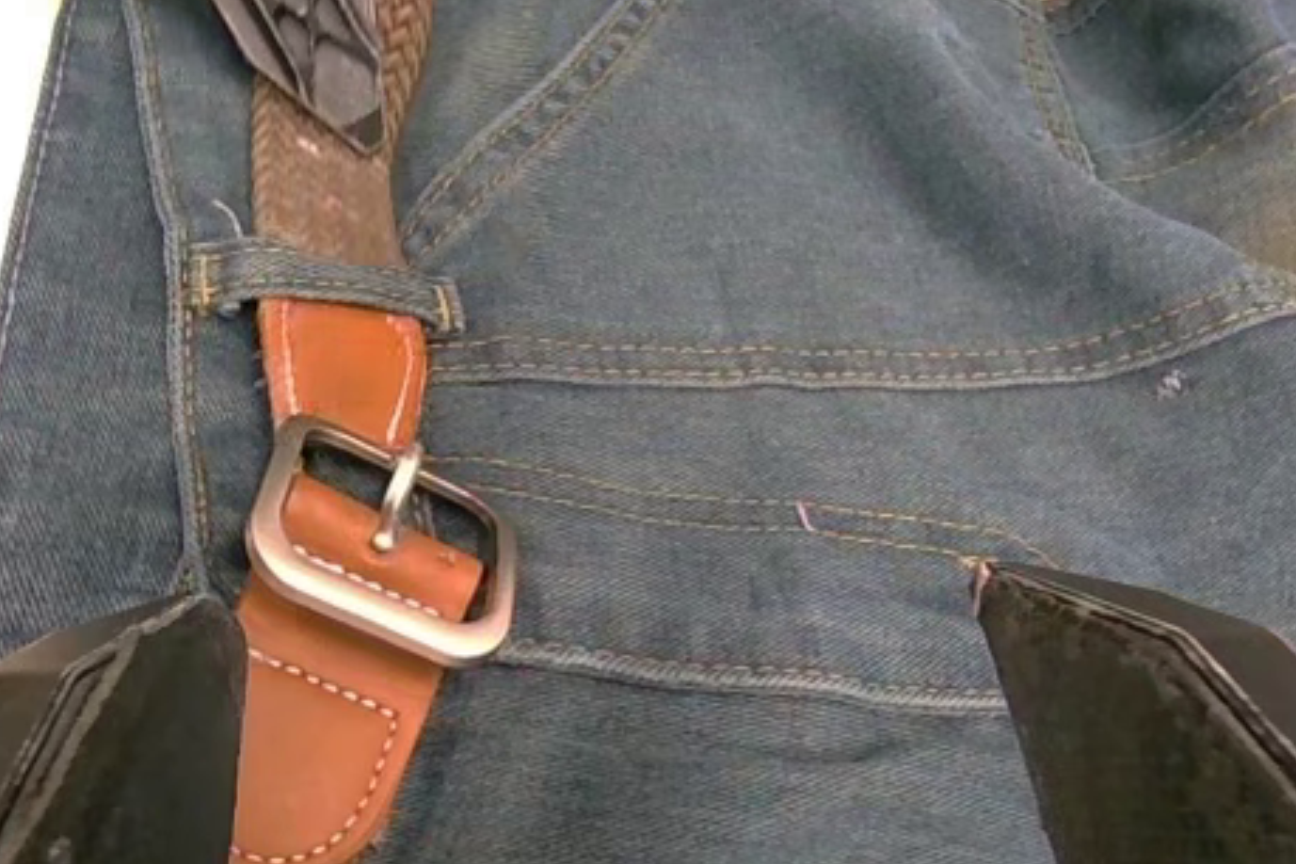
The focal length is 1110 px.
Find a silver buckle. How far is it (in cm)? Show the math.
Position in the image: (300, 580)
Edges: (261, 485), (511, 590)
Apparent size = √((511 − 261)² + (590 − 485)²) = 271 px
Physical size ≈ 4.0 cm
Distance = focal length × physical size / apparent size = 1110 × 4.0 / 271 = 16.4 cm
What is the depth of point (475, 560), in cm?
17.3
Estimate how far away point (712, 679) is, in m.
0.185
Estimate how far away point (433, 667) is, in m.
0.165
